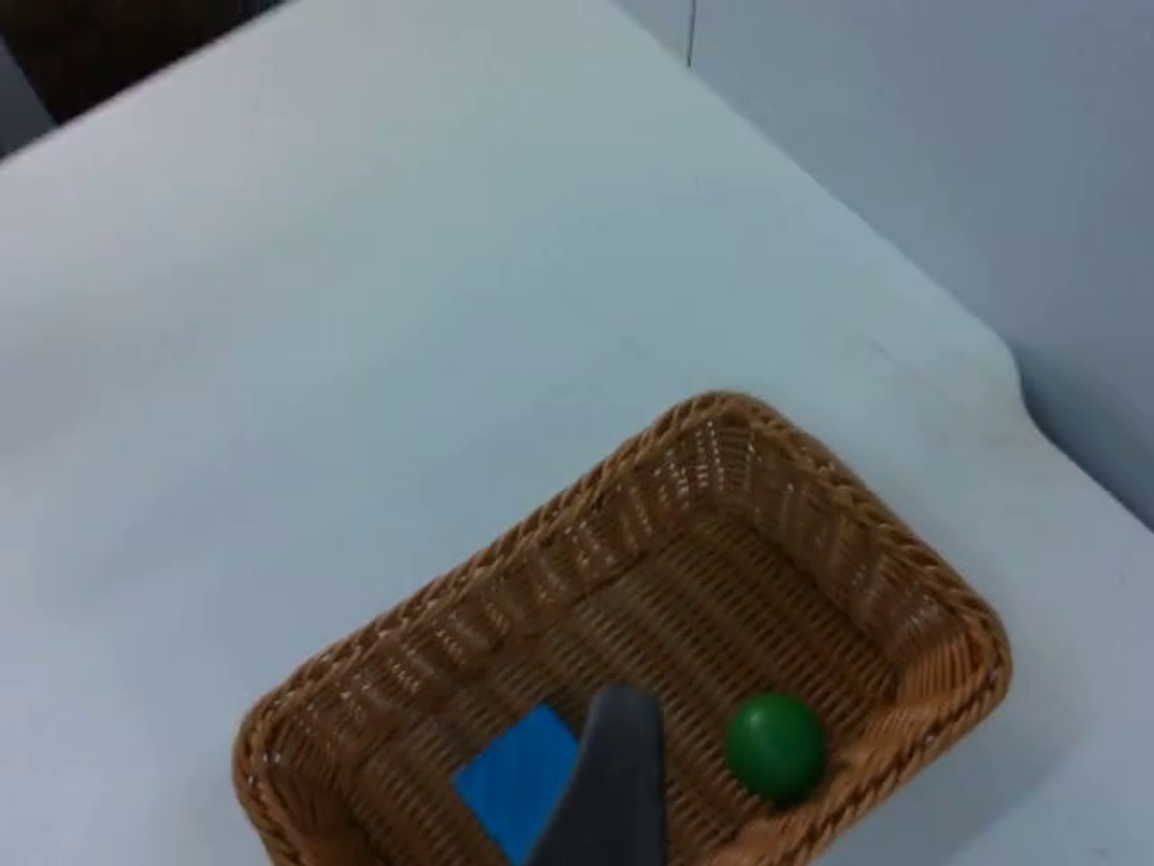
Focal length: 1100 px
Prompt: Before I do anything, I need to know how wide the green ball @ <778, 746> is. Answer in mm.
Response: about 44 mm

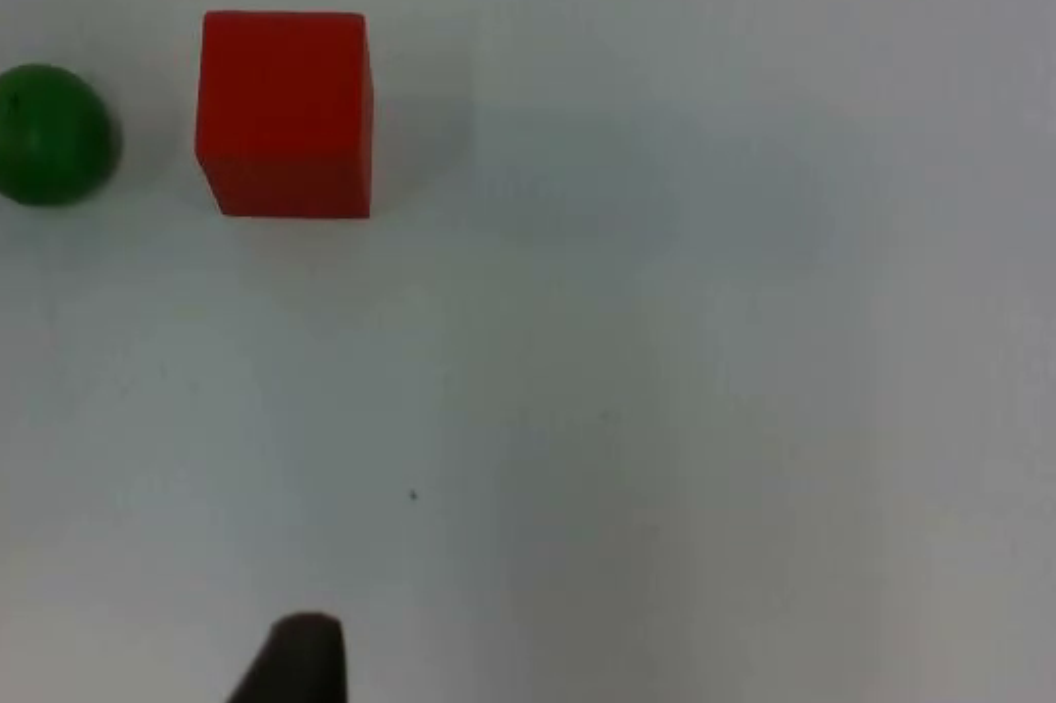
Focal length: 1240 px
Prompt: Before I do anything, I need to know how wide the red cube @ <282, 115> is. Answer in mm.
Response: about 51 mm

